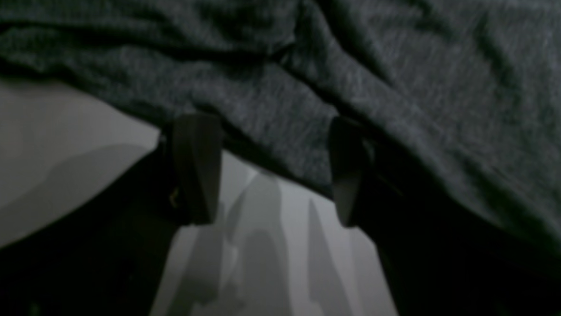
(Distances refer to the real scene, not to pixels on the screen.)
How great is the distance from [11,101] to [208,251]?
16.8 cm

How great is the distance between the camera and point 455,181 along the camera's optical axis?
0.484 feet

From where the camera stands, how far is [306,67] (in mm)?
156

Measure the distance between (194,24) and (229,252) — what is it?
13.3 centimetres

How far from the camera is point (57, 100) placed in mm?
167

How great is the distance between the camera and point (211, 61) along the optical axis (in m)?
0.16

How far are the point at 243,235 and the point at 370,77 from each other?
0.12 meters

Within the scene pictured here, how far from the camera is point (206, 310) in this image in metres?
0.13

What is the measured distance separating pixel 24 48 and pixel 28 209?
10.5cm

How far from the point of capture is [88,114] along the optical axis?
0.542 feet

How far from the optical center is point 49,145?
0.16m

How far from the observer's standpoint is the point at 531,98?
16.2 cm

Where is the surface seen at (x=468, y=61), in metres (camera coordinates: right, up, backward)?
(0.122, 0.062, -0.169)

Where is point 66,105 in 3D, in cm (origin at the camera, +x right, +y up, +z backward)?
(-14.1, 3.4, -16.6)

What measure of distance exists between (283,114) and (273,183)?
41 millimetres

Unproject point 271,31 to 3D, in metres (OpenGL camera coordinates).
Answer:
(-0.005, 0.069, -0.141)

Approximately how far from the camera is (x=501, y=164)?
6.00 inches

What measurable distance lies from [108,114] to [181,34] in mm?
71
